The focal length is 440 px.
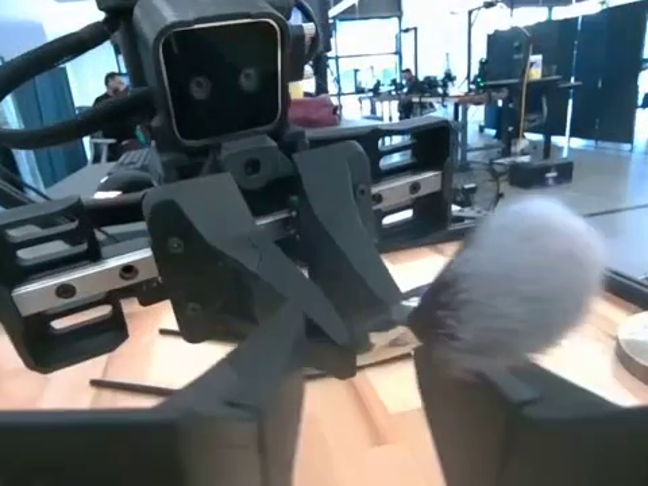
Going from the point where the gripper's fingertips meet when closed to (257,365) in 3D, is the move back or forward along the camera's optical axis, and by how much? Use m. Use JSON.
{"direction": "back", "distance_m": 0.039}

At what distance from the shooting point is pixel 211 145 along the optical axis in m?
0.17

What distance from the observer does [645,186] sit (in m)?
3.62

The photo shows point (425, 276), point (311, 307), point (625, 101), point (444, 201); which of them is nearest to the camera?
point (311, 307)

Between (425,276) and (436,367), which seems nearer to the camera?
(436,367)

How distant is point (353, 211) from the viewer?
0.15 metres

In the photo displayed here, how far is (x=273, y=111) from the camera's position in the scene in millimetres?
179

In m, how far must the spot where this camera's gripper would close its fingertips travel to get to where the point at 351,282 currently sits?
0.02

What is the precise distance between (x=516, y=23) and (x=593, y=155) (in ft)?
5.30

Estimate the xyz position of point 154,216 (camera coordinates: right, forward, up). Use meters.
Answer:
(-0.054, 0.139, 0.008)

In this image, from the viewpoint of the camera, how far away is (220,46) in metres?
0.16

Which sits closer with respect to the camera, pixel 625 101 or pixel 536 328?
pixel 536 328

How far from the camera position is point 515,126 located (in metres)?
4.09

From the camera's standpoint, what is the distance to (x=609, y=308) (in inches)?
17.37

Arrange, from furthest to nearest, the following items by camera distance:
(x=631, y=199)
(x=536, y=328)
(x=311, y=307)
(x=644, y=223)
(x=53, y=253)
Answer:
1. (x=631, y=199)
2. (x=644, y=223)
3. (x=53, y=253)
4. (x=311, y=307)
5. (x=536, y=328)

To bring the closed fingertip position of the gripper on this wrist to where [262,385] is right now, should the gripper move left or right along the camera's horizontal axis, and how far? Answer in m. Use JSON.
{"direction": "left", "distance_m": 0.019}

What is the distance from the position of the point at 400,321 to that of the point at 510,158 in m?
4.33

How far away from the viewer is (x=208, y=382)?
64 millimetres

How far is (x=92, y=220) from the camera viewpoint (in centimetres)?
16.7

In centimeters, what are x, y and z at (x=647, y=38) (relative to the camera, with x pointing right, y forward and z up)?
(302.5, 409.2, 191.3)

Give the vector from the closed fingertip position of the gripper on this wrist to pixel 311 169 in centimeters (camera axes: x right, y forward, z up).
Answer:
(-1.4, 4.6, 4.5)

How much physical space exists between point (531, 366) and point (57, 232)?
0.15m

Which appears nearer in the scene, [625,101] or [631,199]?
[631,199]

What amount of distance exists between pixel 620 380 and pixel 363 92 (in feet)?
15.15

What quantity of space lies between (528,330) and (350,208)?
8.2 cm

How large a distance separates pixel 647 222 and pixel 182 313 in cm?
359.8

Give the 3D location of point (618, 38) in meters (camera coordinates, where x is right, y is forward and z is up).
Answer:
(2.766, 4.099, 1.918)
